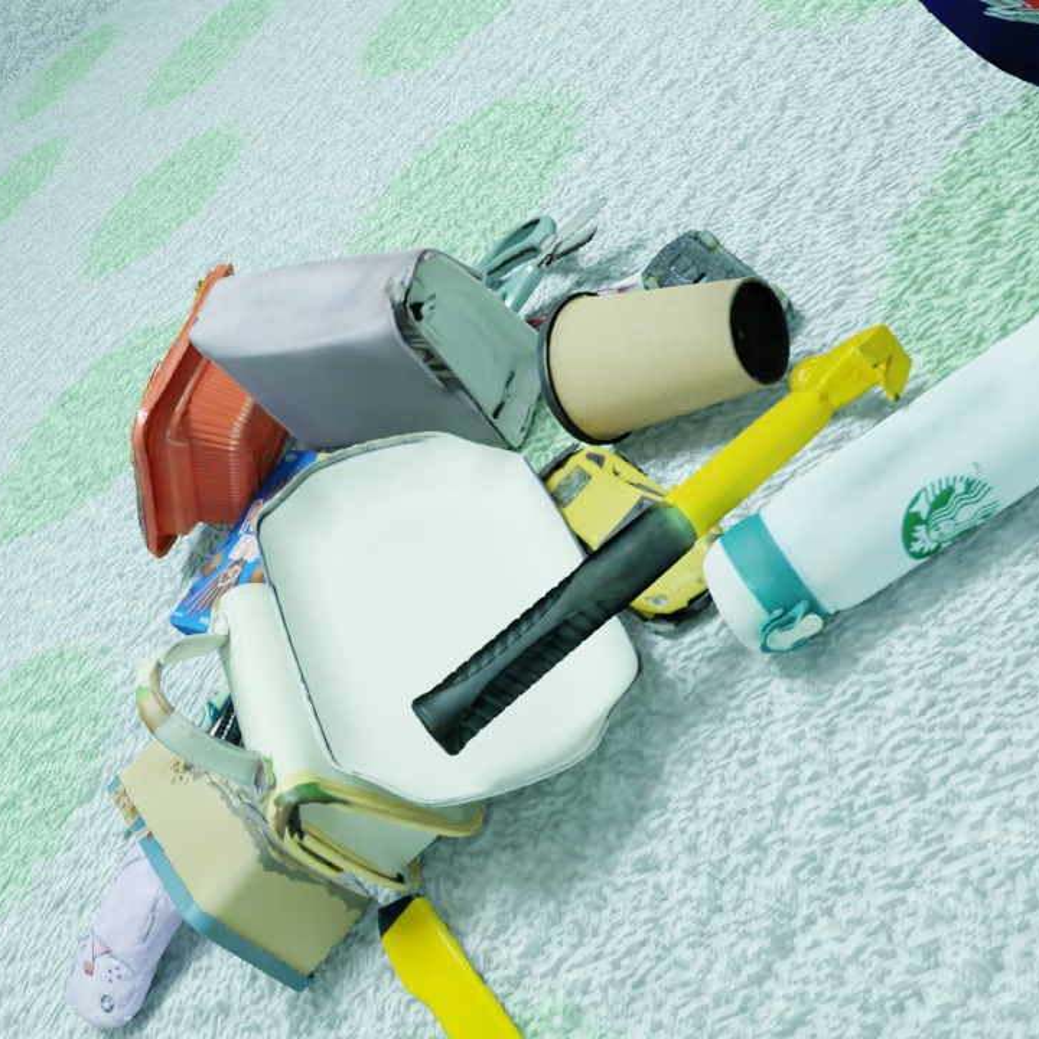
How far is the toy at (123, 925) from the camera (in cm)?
74.0
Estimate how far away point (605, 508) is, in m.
0.708
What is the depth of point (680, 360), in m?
0.713
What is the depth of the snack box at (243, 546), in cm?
94.0
